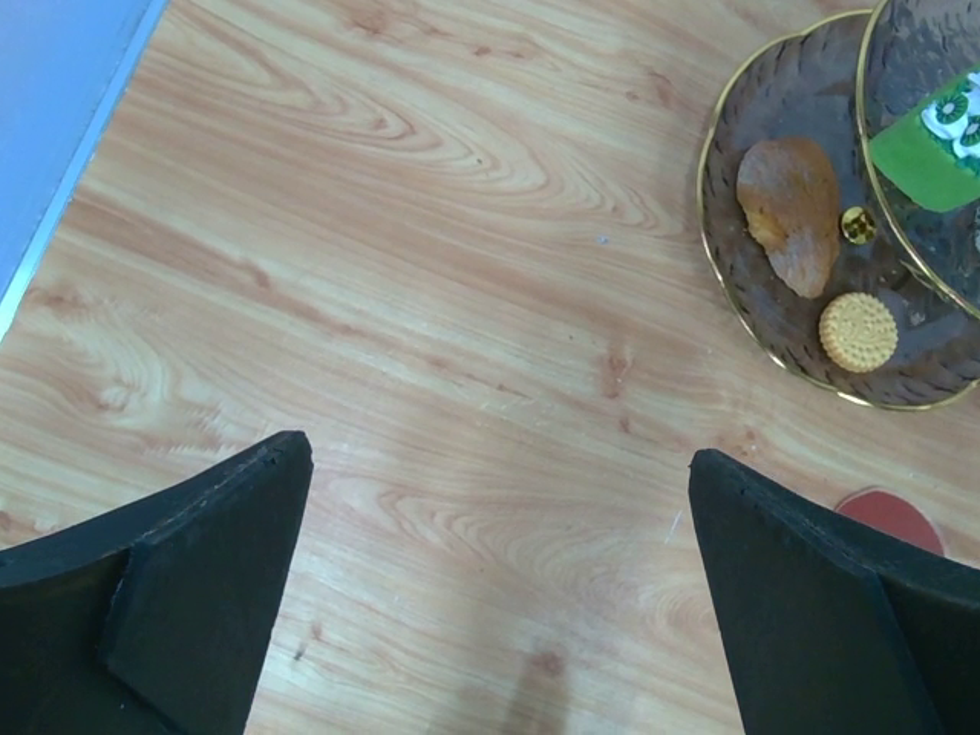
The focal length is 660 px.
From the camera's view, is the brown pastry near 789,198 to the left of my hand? No
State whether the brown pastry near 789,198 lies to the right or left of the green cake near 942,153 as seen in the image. Left
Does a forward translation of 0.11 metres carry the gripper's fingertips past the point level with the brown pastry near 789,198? No
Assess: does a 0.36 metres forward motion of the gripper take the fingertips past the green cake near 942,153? Yes
